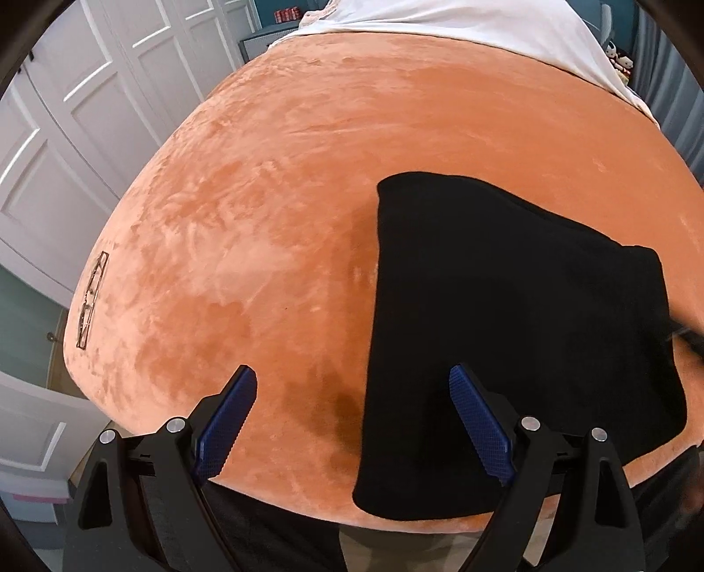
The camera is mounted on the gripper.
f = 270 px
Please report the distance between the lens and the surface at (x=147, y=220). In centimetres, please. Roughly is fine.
26
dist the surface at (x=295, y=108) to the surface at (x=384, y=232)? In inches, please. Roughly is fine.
11
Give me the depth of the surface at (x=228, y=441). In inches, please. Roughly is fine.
3
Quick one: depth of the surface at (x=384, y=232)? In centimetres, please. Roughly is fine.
21
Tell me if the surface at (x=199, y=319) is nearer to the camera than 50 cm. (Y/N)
Y.
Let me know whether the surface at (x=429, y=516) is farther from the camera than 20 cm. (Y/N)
N.
